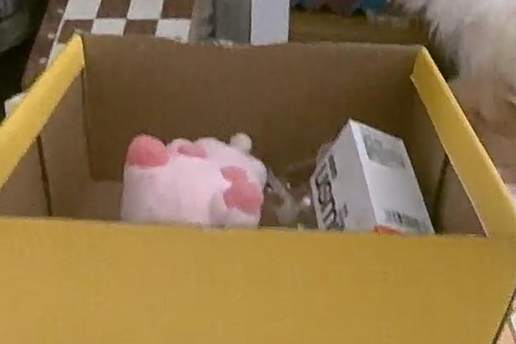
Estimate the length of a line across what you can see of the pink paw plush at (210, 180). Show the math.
Physical size ≈ 8.5 cm
Edges: (122, 180), (267, 180)
Size in the image = 267 − 122 = 145 px
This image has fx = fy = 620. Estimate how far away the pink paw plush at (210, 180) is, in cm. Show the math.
Depth = focal length × physical size / size in the image = 620 × 8.5 / 145 = 36.3 cm
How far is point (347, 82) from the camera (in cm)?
40.7
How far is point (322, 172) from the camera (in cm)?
38.3
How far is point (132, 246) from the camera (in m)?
0.23
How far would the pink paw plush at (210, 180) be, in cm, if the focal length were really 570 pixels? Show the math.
Depth = focal length × physical size / size in the image = 570 × 8.5 / 145 = 33.4 cm
